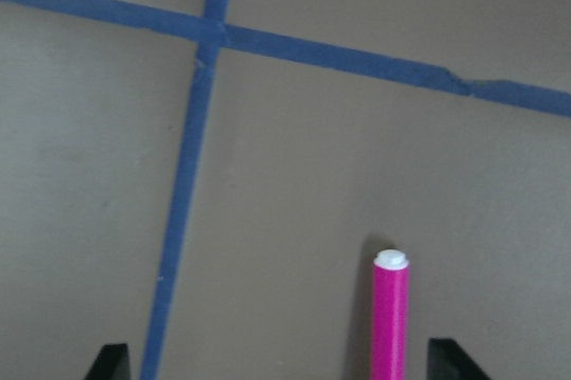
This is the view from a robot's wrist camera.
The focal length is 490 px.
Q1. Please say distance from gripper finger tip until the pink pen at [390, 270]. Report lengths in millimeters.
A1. The distance from the fingertips to the pink pen is 91 mm.

